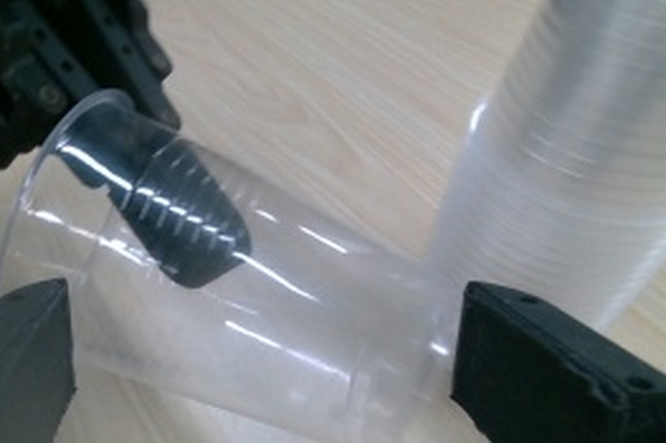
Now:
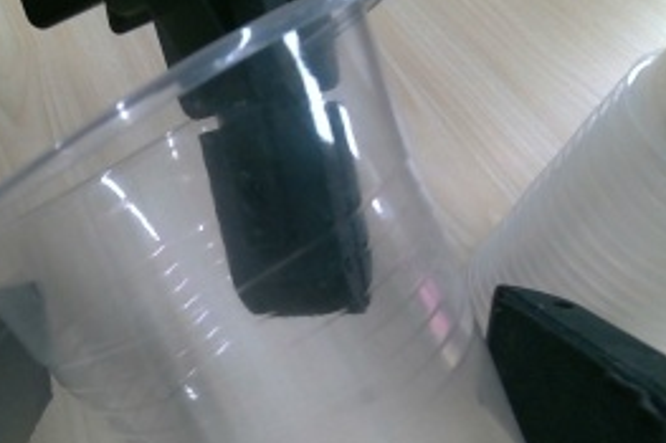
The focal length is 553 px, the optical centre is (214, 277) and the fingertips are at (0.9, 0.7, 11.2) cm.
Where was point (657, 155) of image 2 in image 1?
[499, 179]
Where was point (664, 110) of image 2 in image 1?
[498, 141]
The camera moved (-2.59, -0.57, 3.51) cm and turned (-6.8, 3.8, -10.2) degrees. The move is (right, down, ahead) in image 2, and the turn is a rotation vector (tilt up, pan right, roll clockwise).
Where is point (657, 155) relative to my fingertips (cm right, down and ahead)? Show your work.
Same point in image 1: (499, 179)
Lens distortion: small
With the camera's turn undone = (499, 179) rotated by (6.8, -3.8, 10.2) degrees = (478, 163)
Disparity in x = 478 − 657 = -179 px
Pixels from centre = 478 − 214 = 264 px
Depth = (focal length × move right − pixels from centre × move ahead) / disparity = (553 × (-2.59) − 264 × 3.51) / (-179) = (-1432.27 − 926.64) / (-179) = -2358.91 / (-179) = 13.2 cm
Right of the camera ≈ 10.7 cm
Down from the camera ≈ -3.0 cm
Offset = (right, down, depth) − fingertips = (10.7, -3.0, 13.2) − (0.9, 0.7, 11.2) = (9.8, -3.7, 2.0) cm
If I closed now, would that point be between the fingertips? no
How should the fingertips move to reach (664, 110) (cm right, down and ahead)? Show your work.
Same point in image 1: (498, 141)
Lens distortion: small
With the camera's turn undone = (498, 141) rotated by (6.8, -3.8, 10.2) degrees = (486, 125)
Disparity in x = 486 − 664 = -178 px
Pixels from centre = 486 − 214 = 272 px
Depth = (focal length × move right − pixels from centre × move ahead) / disparity = (553 × (-2.59) − 272 × 3.51) / (-178) = (-1432.27 − 954.72) / (-178) = -2386.99 / (-178) = 13.4 cm
Right of the camera ≈ 11.1 cm
Down from the camera ≈ -4.1 cm
Offset = (right, down, depth) − fingertips = (11.1, -4.1, 13.4) − (0.9, 0.7, 11.2) = (10.2, -4.8, 2.2) cm
If I closed now, would that point be between the fingertips? no
